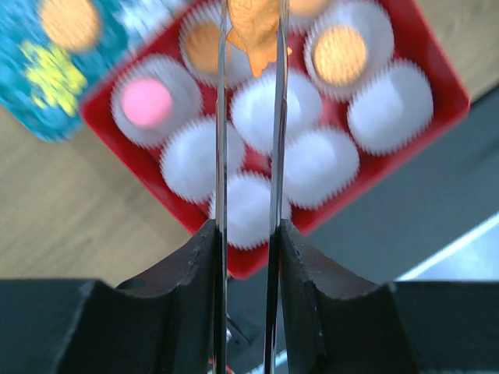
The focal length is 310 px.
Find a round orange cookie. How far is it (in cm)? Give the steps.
Location: (340, 51)
Opposite edges: (333, 28), (347, 83)
Size in the image = sqrt((347 - 333)^2 + (83 - 28)^2) = 57 px
Physical size ≈ 4.9 cm
Depth = focal length * physical size / size in the image = 310 * 4.9 / 57 = 26.6 cm
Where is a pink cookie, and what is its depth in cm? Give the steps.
Location: (146, 99)
Opposite edges: (129, 119), (164, 85)
Size in the image = sqrt((164 - 129)^2 + (119 - 85)^2) = 49 px
Physical size ≈ 4.4 cm
Depth = focal length * physical size / size in the image = 310 * 4.4 / 49 = 27.8 cm
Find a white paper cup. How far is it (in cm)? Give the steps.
Location: (391, 112)
Opposite edges: (357, 141), (427, 79)
Size in the image = sqrt((427 - 357)^2 + (141 - 79)^2) = 94 px
Physical size ≈ 8.0 cm
Depth = focal length * physical size / size in the image = 310 * 8.0 / 94 = 26.4 cm
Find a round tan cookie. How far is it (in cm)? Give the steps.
Location: (70, 21)
Opposite edges: (42, 26), (100, 26)
Size in the image = 100 - 42 = 58 px
Physical size ≈ 4.8 cm
Depth = focal length * physical size / size in the image = 310 * 4.8 / 58 = 25.7 cm
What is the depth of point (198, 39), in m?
0.253
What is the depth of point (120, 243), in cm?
33.2
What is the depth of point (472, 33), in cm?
28.3
